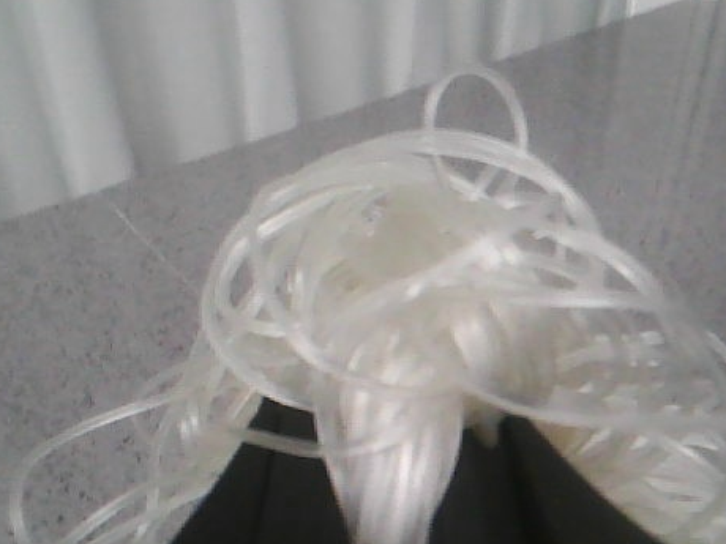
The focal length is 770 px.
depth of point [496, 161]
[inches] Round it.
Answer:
7 in
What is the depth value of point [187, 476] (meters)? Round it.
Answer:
0.19 m
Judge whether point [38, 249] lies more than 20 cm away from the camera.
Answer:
Yes
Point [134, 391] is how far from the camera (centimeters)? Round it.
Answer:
36 cm
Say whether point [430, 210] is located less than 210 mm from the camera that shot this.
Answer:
Yes
